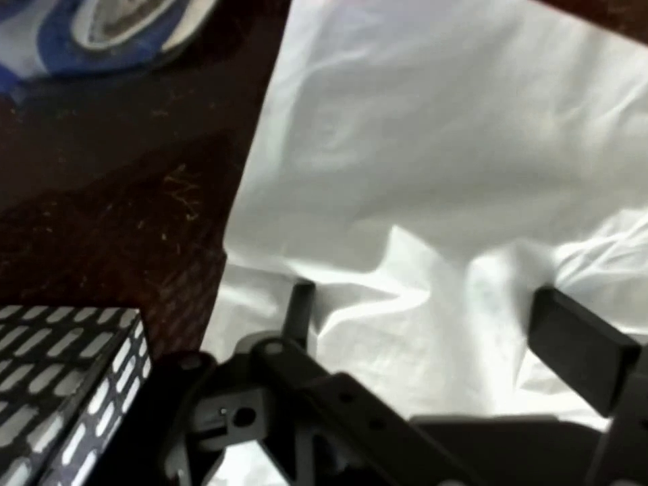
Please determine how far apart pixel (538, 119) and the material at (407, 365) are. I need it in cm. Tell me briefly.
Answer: Estimated: 8.7 cm.
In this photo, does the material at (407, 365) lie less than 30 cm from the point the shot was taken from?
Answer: yes
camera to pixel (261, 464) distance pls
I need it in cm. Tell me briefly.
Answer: About 17.9 cm from the camera.
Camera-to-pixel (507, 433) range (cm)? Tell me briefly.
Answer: Somewhere near 9.1 cm.
